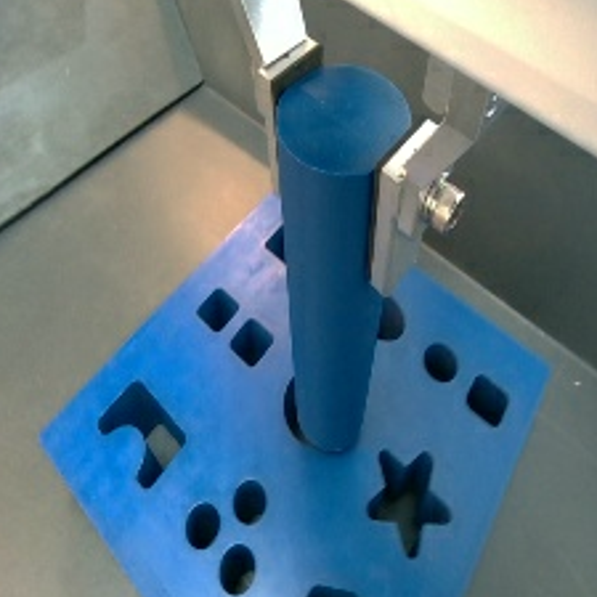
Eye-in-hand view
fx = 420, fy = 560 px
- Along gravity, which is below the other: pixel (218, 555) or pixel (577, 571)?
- pixel (577, 571)
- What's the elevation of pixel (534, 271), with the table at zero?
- approximately 3.4 cm
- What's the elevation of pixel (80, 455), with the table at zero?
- approximately 5.0 cm
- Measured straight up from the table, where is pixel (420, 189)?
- approximately 21.0 cm
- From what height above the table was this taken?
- approximately 28.2 cm
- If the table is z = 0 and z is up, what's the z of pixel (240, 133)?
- approximately 0.0 cm
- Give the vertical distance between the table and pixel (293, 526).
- approximately 4.9 cm
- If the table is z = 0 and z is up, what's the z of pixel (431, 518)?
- approximately 2.9 cm
